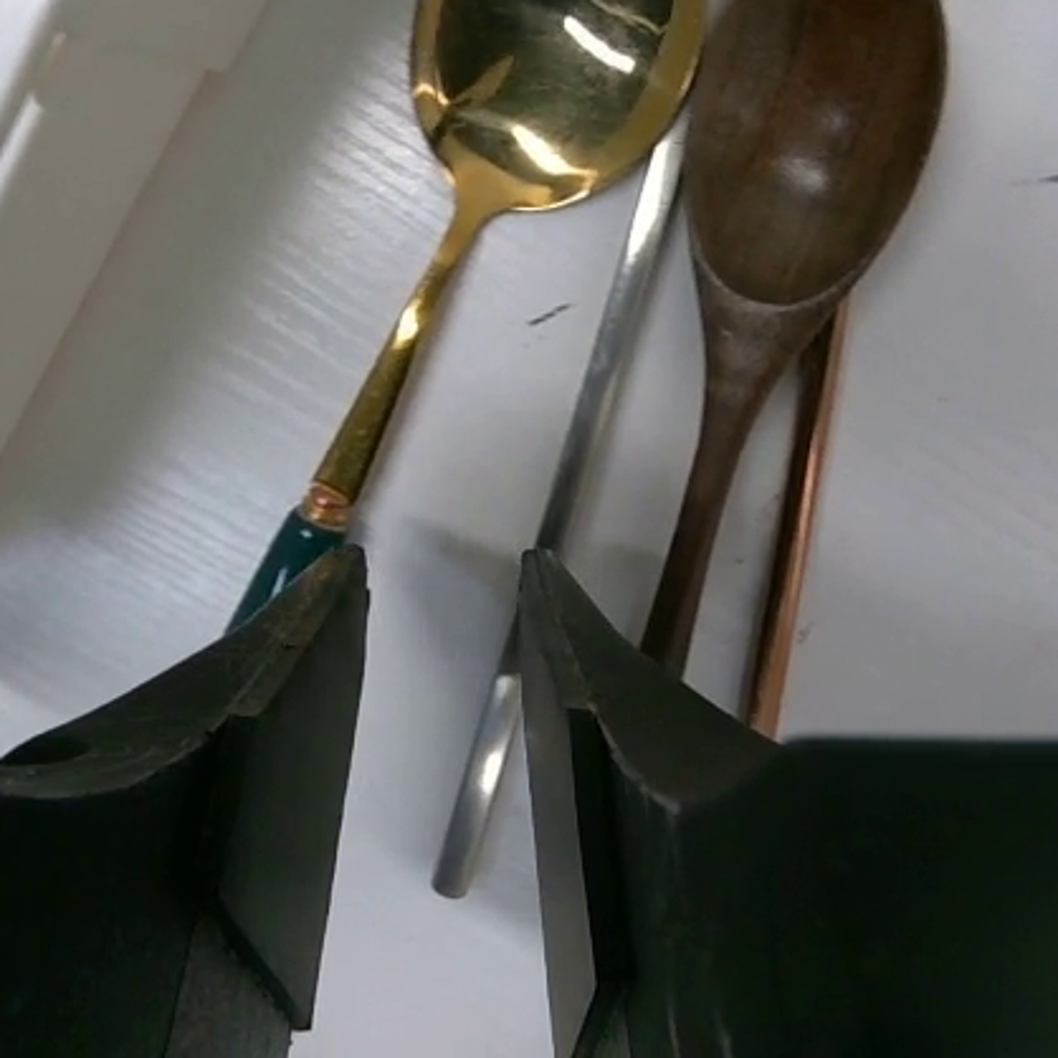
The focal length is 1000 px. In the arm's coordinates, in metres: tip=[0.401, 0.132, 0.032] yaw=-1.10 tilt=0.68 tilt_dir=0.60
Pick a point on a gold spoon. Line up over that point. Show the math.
Gold spoon: pixel (560, 13)
Spot straight below the gripper: (453, 538)
Gap right in the image ≈ 0.016 m
Gap up in the image ≈ 0.080 m
Image right, in the arm's axes = (cos(yaw), sin(yaw)) = (cos(-1.10), sin(-1.10)) = (0.454, -0.891)
Image up, in the arm's axes = (-sin(yaw), cos(yaw)) = (0.891, 0.454)
Move = gap right × image right + gap up × image up = 0.016 × (0.454, -0.891) + 0.080 × (0.891, 0.454) = (0.079, 0.022) m
New position = tip + move = (0.401, 0.132) + (0.079, 0.022) = (0.480, 0.154) m
Distance to move = √(0.079² + 0.022²) = 0.082 m
Lined up before moving (within 0.02 m)? 0.082 ≥ 0.02, so no
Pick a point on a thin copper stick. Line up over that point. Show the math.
Thin copper stick: pixel (823, 360)
Spot straight below the gripper: (453, 538)
Gap right in the image ≈ 0.057 m
Gap up in the image ≈ 0.032 m
Image right, in the arm's axes = (cos(yaw), sin(yaw)) = (cos(-1.10), sin(-1.10)) = (0.454, -0.891)
Image up, in the arm's axes = (-sin(yaw), cos(yaw)) = (0.891, 0.454)
Move = gap right × image right + gap up × image up = 0.057 × (0.454, -0.891) + 0.032 × (0.891, 0.454) = (0.054, -0.036) m
New position = tip + move = (0.401, 0.132) + (0.054, -0.036) = (0.455, 0.096) m
Distance to move = √(0.054² + (-0.036)²) = 0.065 m
Lined up before moving (within 0.02 m)? 0.065 ≥ 0.02, so no
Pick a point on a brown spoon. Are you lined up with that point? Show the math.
Brown spoon: pixel (818, 94)
Spot straight below the gripper: (453, 538)
Gap right in the image ≈ 0.050 m
Gap up in the image ≈ 0.068 m
Image right, in the arm's axes = (cos(yaw), sin(yaw)) = (cos(-1.10), sin(-1.10)) = (0.454, -0.891)
Image up, in the arm's axes = (-sin(yaw), cos(yaw)) = (0.891, 0.454)
Move = gap right × image right + gap up × image up = 0.050 × (0.454, -0.891) + 0.068 × (0.891, 0.454) = (0.083, -0.014) m
New position = tip + move = (0.401, 0.132) + (0.083, -0.014) = (0.484, 0.118) m
Distance to move = √(0.083² + (-0.014)²) = 0.084 m
Lined up (within 0.02 m)? 0.084 ≥ 0.02, so no
